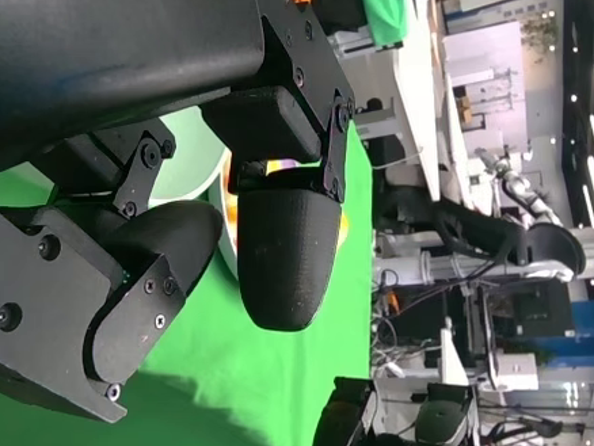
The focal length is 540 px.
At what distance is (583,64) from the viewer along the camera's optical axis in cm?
469.5

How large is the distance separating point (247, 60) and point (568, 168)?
5.293 meters

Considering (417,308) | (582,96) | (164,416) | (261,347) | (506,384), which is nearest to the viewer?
(164,416)

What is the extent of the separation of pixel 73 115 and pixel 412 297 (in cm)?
308.9

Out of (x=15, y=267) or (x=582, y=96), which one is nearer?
(x=15, y=267)

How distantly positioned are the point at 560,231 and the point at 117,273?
2.128 metres

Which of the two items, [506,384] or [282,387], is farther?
[506,384]

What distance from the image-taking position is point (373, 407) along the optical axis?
324 mm

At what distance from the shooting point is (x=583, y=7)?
471.3 cm

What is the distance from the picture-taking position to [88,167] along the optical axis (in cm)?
11.8

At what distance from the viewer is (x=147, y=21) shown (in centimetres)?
6.6

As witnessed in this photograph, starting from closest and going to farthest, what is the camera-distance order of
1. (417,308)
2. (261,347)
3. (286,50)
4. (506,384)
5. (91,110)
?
(91,110), (286,50), (261,347), (417,308), (506,384)

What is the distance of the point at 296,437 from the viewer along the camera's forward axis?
592mm

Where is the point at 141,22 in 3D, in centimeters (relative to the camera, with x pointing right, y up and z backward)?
(-2.0, 2.5, -6.5)

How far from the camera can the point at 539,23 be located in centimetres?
455.9

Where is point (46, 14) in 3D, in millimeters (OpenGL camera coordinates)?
(-27, 22, -55)

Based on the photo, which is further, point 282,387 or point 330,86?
point 282,387

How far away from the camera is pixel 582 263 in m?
1.999

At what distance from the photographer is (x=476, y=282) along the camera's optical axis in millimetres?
2957

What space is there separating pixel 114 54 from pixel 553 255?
7.151ft

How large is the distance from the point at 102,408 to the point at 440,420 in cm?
23.8

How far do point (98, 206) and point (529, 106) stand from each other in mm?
5206

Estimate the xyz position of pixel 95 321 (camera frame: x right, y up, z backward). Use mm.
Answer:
(-36, -17, -92)
